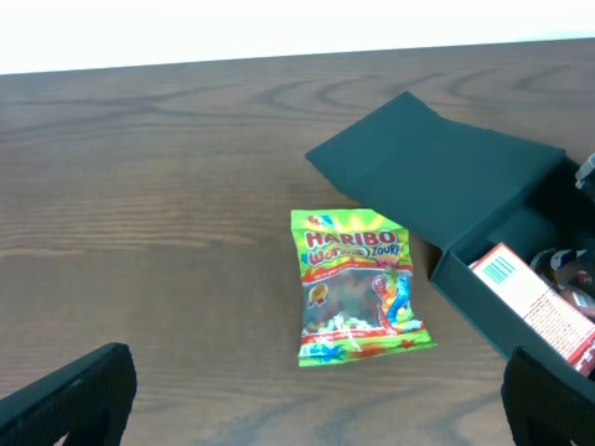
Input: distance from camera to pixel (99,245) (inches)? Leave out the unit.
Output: 20.4
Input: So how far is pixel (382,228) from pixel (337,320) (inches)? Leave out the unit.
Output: 5.0
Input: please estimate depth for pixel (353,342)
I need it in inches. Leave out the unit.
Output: 16.0
